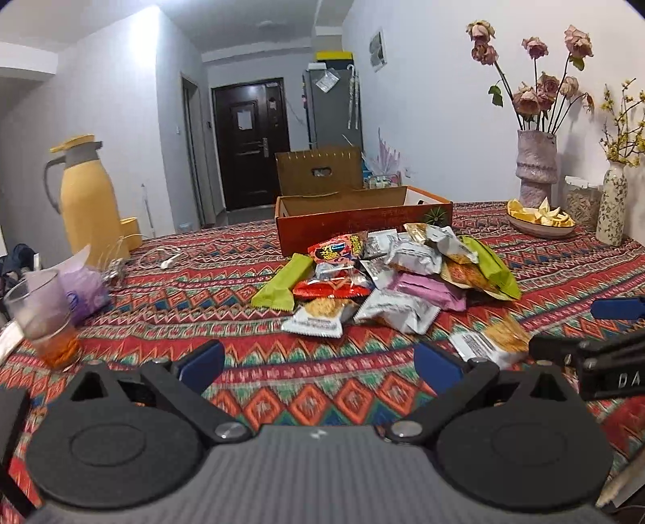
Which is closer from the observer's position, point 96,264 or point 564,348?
point 564,348

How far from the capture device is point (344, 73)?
8.936 ft

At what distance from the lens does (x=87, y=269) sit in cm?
38.1

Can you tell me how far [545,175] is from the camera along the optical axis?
0.63 m

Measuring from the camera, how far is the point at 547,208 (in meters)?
0.58

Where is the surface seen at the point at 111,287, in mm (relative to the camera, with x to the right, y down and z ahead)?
(-377, 35, 446)

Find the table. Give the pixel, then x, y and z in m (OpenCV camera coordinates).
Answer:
[169, 298], at (-0.226, 0.045, 0.408)

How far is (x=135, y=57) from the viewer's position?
195.7 cm

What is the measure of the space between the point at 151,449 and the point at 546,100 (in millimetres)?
879

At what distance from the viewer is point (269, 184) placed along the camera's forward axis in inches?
190.70

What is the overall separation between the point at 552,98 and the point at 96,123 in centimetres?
343.8

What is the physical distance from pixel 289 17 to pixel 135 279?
398.6 cm

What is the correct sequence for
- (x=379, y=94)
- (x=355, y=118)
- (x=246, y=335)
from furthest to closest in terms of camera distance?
(x=355, y=118)
(x=379, y=94)
(x=246, y=335)

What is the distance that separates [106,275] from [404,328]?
492 millimetres

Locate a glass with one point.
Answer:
(44, 319)

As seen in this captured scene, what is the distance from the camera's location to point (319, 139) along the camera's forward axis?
3.00 meters

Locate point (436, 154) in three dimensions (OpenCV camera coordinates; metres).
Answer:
(0.660, -0.651, 1.538)

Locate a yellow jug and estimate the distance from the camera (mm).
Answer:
[86,201], 475 mm

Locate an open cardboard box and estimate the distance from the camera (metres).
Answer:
(363, 219), 0.512 metres

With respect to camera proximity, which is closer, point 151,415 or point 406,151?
point 151,415

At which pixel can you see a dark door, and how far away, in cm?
(251,144), 455.5 cm

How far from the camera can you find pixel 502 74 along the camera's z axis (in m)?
0.58
